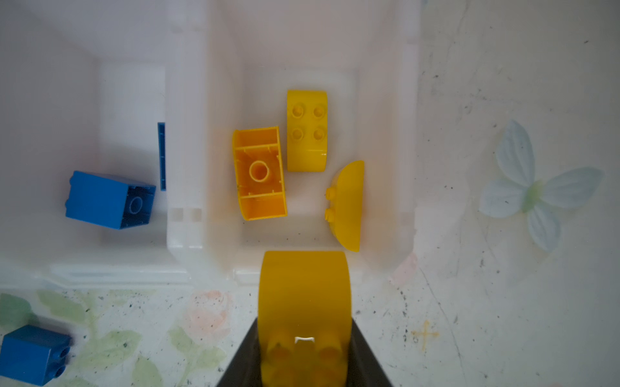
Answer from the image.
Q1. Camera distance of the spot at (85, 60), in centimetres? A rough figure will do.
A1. 17 cm

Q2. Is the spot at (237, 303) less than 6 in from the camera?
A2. no

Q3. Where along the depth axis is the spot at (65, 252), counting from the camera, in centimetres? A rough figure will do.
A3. 16 cm

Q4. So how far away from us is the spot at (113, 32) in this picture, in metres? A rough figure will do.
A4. 0.15 m

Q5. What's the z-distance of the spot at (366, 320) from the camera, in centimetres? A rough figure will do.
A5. 21 cm

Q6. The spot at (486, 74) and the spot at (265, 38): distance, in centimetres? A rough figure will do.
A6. 20 cm

